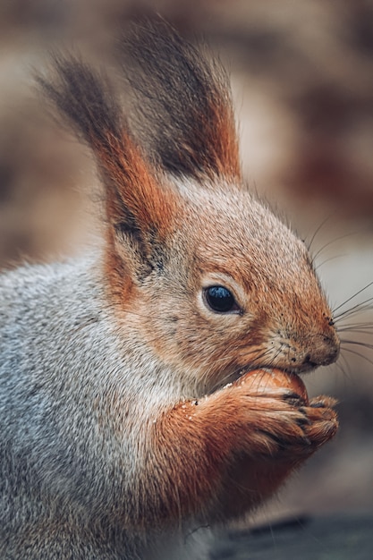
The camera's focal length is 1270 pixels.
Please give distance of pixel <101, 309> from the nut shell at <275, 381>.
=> about 5.1 centimeters
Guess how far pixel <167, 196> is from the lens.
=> about 32.3 centimeters
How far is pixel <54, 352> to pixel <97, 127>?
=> about 6.0 centimeters
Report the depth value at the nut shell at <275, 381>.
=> about 30.0 centimeters
